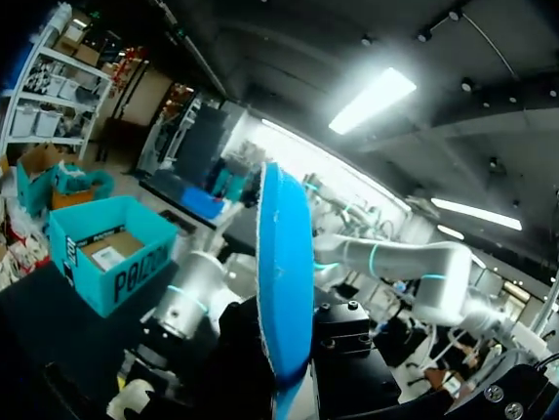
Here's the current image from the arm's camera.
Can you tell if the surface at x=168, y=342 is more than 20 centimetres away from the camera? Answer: Yes.
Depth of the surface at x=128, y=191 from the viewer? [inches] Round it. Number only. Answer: 108
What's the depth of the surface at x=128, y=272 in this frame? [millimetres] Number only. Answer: 424
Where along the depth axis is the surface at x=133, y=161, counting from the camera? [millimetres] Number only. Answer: 3467
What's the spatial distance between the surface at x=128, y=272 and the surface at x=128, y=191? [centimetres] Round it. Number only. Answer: 318
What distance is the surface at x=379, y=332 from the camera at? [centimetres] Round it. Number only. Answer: 168
